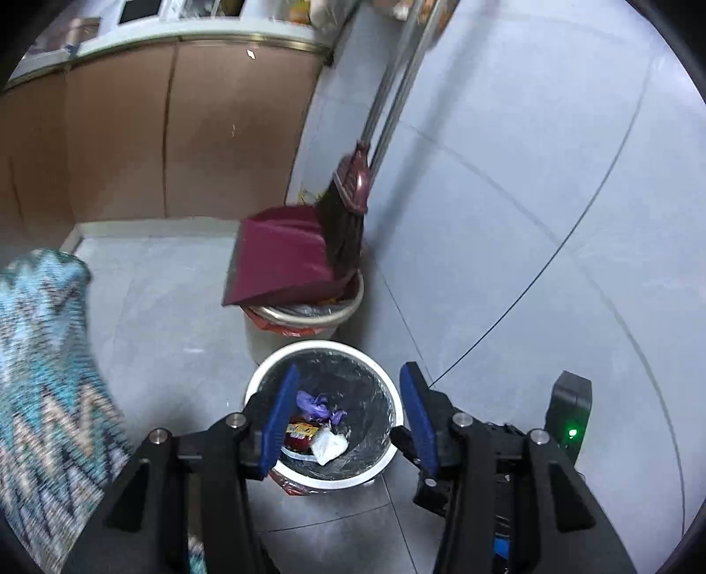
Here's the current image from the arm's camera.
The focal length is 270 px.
From the purple glove at (316, 404) to the grey wall at (508, 199) it is 487 mm.
The camera is separated from the crumpled white paper at (330, 446) by 453 mm.
Between the maroon dustpan at (283, 261) and the grey wall at (508, 199), the nearer to the camera turns out to be the grey wall.
The image puts the broom at (347, 221) at a depth of 411 mm.
Looking at the purple glove at (316, 404) and the point at (134, 273), what sits nearer the lens is the purple glove at (316, 404).
Along the camera's viewing axis, the point at (384, 164) is 578 mm out.
From the viewpoint of this photo, the point at (366, 409) is 474 mm away.
The z-distance from the camera to the point at (236, 146) is 723 mm.
